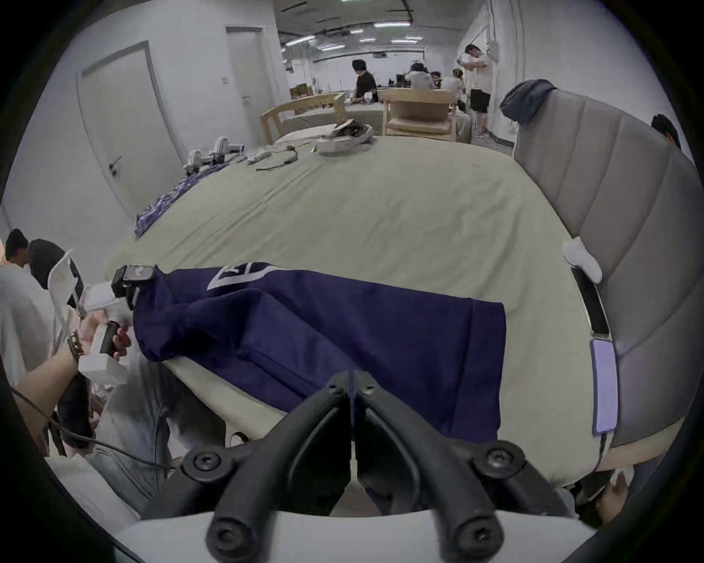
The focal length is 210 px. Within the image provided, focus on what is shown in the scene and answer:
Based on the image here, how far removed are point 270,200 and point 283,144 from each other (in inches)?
29.72

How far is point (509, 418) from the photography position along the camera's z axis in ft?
0.546

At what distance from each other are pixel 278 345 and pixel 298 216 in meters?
0.315

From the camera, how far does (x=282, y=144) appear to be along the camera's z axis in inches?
38.98

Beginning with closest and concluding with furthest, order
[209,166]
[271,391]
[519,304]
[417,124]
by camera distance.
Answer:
[271,391], [519,304], [209,166], [417,124]

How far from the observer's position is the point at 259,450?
0.162 ft

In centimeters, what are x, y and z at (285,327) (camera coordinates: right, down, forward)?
(-7.8, 5.3, 23.3)

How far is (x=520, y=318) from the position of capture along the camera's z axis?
9.49 inches

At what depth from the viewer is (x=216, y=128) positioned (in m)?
1.770

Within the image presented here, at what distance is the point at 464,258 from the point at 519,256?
124 mm

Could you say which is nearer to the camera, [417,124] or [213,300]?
[213,300]

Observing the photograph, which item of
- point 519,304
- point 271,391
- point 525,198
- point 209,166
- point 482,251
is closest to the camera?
point 271,391

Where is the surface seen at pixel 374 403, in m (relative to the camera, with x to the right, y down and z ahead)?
(0.009, 0.048, 0.074)

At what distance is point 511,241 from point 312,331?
401 mm

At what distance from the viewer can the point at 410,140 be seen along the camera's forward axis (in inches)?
30.77

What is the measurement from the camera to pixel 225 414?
0.207 m

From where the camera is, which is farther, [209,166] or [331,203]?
[209,166]

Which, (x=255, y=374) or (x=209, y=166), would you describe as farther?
(x=209, y=166)

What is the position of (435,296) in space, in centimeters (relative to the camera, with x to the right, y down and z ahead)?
(10.6, 1.8, 25.1)

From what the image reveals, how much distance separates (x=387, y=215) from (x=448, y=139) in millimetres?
1337

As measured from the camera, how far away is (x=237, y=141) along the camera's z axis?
7.066 ft

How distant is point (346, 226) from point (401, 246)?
11.9 cm

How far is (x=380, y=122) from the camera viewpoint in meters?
1.563
